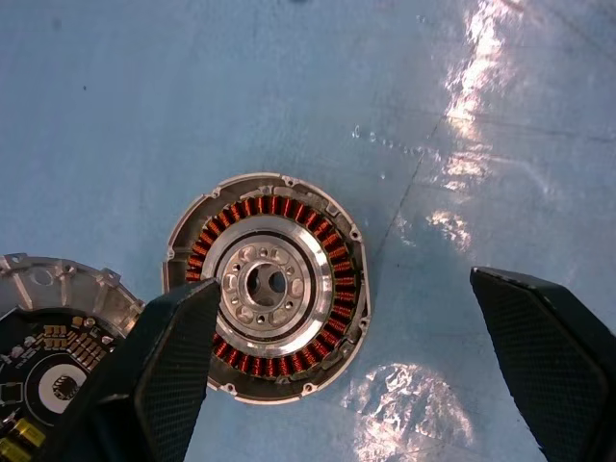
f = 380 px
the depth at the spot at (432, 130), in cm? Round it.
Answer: About 17 centimeters.
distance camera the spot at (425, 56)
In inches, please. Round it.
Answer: About 7 inches.
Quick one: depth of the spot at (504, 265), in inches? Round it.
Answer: About 6 inches.
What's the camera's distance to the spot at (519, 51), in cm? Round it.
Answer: About 16 centimeters.
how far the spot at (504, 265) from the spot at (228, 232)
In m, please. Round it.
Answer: About 0.12 meters.
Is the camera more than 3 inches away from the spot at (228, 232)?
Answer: Yes.
